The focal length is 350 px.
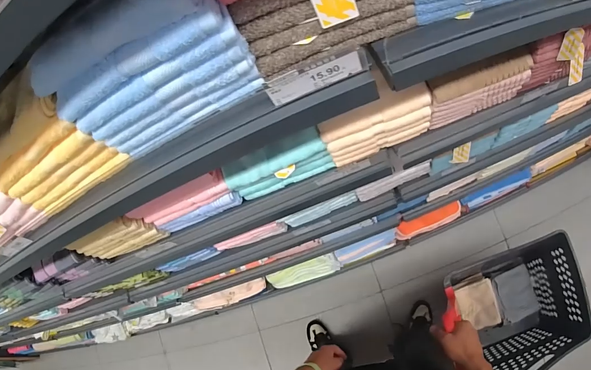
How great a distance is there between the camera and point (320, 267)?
50.40 inches

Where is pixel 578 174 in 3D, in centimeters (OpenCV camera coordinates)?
(121.1, -5.7, 112.6)

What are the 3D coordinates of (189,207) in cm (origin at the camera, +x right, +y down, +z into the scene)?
(-18.9, 3.9, 60.1)

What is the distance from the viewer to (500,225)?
1289mm

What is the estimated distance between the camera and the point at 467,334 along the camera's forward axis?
21.57 inches

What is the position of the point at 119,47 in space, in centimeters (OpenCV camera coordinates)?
(-15.9, -12.4, 26.8)

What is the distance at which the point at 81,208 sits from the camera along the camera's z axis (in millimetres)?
437

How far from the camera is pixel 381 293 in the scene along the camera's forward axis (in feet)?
4.522

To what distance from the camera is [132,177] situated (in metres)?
0.418

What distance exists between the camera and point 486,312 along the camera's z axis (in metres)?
1.032

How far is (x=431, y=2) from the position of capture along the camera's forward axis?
321 millimetres

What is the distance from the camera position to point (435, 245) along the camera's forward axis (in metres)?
1.367
